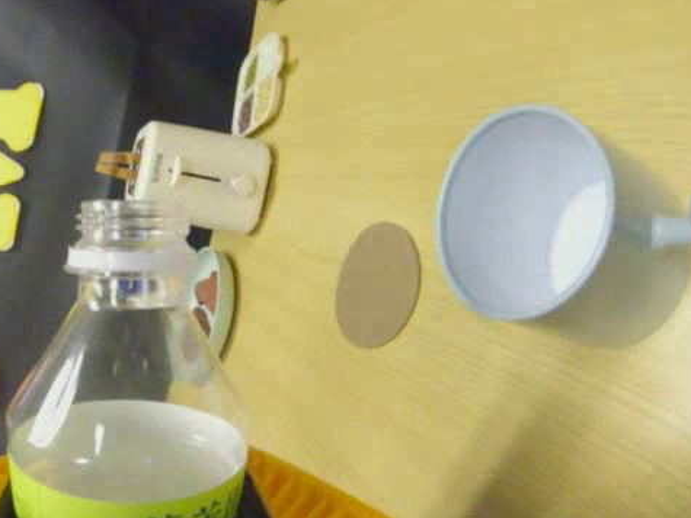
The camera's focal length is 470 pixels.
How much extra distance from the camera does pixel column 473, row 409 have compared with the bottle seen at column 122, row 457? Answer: About 18.6 cm further away.
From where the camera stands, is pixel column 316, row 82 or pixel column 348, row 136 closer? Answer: That would be pixel column 348, row 136.
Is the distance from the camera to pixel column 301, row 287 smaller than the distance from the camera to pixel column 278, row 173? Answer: Yes.
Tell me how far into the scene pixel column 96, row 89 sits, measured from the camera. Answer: Estimated at 68.8 cm.
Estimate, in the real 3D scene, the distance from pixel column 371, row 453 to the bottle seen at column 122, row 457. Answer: Somewhere around 26.9 cm.
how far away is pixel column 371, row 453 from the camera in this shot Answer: 31.4 cm, roughly.
